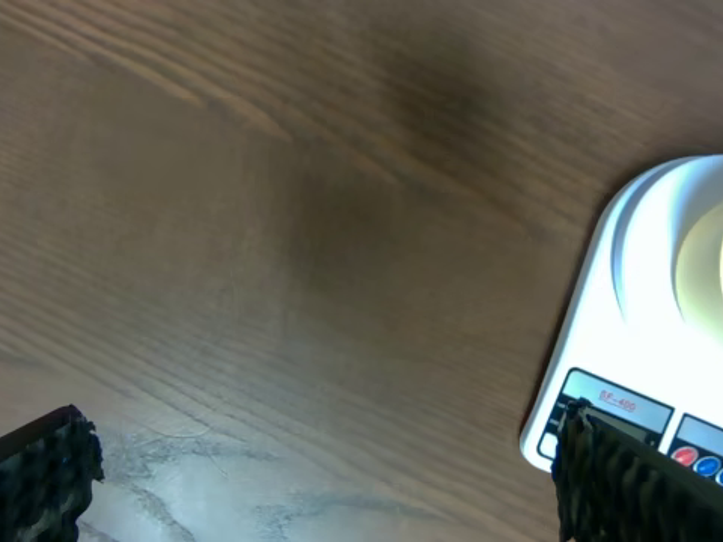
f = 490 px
[INFO] the spot at (518,204) range from camera: 32 centimeters
[INFO] distance camera to the spot at (267,398): 29 centimeters
[INFO] the spot at (678,170) z distance from camera: 30 centimeters
[INFO] est. distance the spot at (669,158) to the spot at (427,122): 17 centimeters
[INFO] the spot at (669,158) or the spot at (70,244) in front: The spot at (70,244)
[INFO] the spot at (547,499) camera depth: 30 centimeters
[INFO] camera range to the spot at (427,122): 32 centimeters
